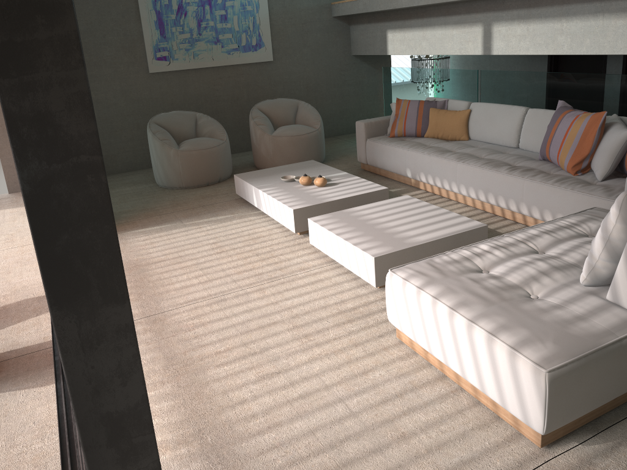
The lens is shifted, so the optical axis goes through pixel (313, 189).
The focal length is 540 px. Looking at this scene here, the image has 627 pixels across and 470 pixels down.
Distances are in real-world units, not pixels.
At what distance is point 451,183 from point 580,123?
118 centimetres

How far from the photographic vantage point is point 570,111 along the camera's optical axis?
167 inches

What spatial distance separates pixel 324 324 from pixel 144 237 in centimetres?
221

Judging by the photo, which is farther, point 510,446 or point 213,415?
point 213,415

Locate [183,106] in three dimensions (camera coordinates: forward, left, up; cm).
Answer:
(725, 174, 112)

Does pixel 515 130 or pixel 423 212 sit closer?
pixel 423 212

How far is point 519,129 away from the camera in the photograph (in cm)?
497

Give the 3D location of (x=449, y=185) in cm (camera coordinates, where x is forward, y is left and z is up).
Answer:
(485, -122, 4)

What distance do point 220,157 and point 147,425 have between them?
5.28 meters

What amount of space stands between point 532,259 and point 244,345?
5.06ft

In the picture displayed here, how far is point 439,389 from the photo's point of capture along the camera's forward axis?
2.41 metres

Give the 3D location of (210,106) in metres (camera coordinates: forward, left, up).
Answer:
(7.42, 1.41, 1.14)

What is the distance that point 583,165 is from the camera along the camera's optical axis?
4.02 meters

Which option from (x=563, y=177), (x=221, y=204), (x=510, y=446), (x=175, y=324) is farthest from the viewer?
(x=221, y=204)

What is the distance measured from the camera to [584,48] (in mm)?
4748

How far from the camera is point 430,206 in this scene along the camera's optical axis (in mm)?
4060

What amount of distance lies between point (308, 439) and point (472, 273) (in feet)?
3.51

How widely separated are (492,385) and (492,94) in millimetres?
4988

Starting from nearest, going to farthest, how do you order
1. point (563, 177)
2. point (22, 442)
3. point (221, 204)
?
point (22, 442), point (563, 177), point (221, 204)

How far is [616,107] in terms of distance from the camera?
5126 millimetres

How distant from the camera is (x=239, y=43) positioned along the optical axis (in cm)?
738

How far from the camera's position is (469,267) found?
105 inches

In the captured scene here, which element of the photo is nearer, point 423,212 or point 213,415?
point 213,415
